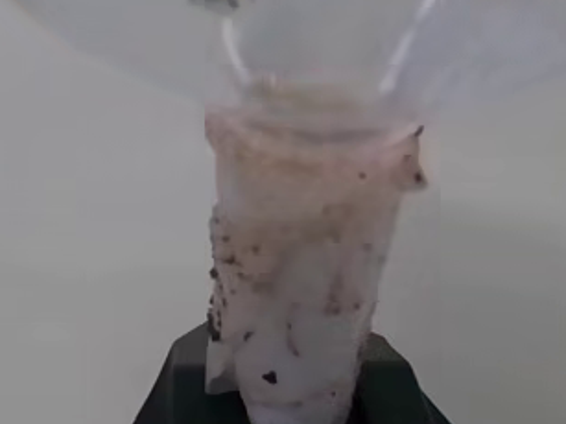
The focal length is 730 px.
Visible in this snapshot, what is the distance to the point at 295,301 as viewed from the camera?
0.209 feet

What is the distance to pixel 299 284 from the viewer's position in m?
0.063

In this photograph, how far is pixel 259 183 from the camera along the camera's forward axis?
6.1 cm

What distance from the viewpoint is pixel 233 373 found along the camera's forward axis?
0.067m

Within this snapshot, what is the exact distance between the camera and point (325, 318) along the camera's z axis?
0.064 m

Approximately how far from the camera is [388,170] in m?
0.060

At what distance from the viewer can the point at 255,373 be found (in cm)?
6.6
